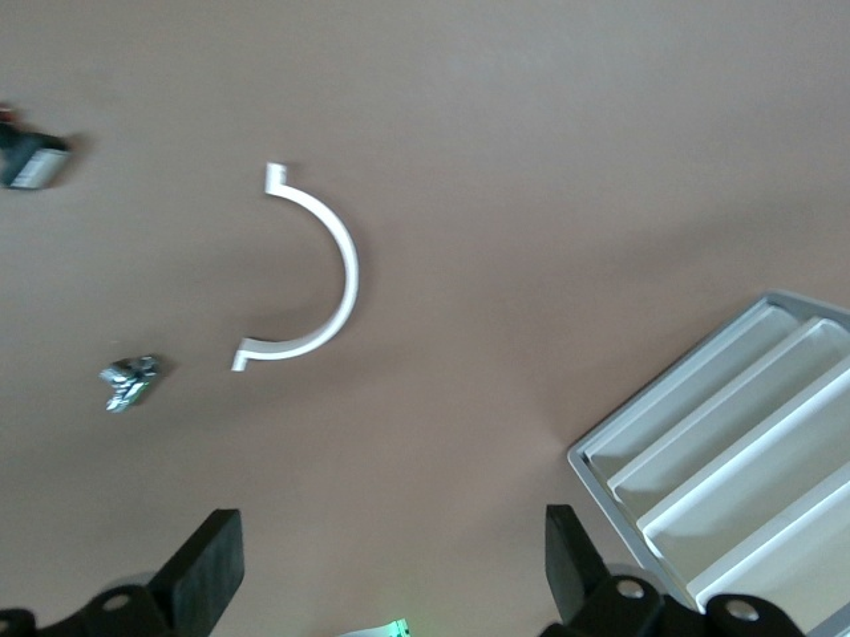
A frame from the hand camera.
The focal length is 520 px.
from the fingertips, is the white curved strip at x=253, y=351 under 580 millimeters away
yes
